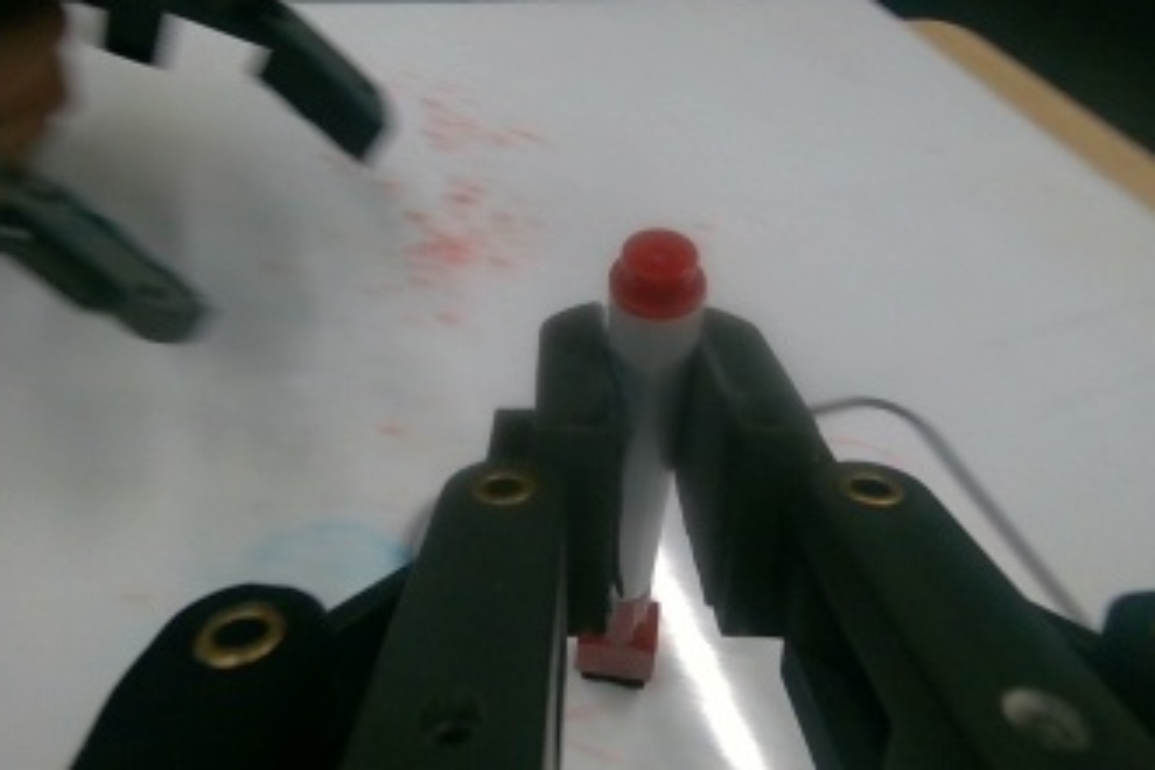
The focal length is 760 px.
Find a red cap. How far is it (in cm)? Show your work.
Position in the image: (656, 271)
Opposite edges: (658, 232), (658, 320)
Span in the image = 320 − 232 = 88 px
True span ≈ 1.1 cm
Depth = focal length × true span / span in the image = 760 × 1.1 / 88 = 9.5 cm
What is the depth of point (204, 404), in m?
0.203
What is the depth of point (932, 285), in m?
0.291
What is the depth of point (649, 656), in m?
0.152
